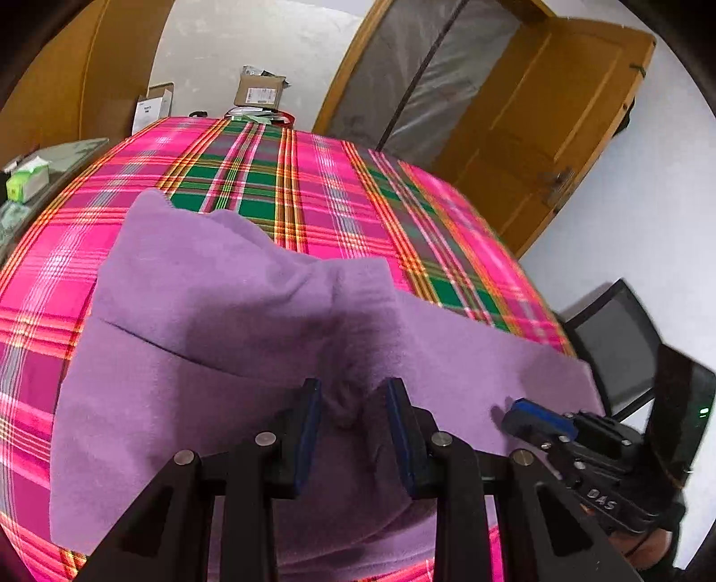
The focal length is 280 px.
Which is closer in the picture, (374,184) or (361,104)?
(374,184)

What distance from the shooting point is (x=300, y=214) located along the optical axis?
27.4cm

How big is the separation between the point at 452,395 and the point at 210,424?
0.503 ft

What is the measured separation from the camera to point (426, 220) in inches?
15.49

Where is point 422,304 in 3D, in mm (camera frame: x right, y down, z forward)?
(57, -8, 228)

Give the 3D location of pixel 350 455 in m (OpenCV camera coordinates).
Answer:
(-0.002, 0.063, 0.111)

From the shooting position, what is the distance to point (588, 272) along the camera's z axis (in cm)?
78.9

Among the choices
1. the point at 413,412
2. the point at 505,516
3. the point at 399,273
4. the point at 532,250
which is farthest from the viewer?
the point at 532,250

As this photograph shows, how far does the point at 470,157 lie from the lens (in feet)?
4.046

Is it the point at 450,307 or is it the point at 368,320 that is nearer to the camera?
the point at 368,320

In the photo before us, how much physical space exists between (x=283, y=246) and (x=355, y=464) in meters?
0.187

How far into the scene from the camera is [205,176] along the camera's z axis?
26.0 centimetres

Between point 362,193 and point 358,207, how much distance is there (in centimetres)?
5.3

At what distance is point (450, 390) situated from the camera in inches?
7.11

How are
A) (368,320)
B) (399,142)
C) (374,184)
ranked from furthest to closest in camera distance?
(399,142) → (374,184) → (368,320)

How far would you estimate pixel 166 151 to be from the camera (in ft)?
0.888

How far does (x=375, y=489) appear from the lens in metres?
0.102

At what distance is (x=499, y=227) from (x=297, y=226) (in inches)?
40.87

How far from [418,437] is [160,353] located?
0.354 ft

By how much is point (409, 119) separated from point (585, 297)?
139.4 centimetres

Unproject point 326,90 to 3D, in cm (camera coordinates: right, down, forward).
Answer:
(-13.9, -106.7, 98.7)

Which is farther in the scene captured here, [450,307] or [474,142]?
[474,142]

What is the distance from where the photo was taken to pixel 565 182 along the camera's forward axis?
67.2 cm
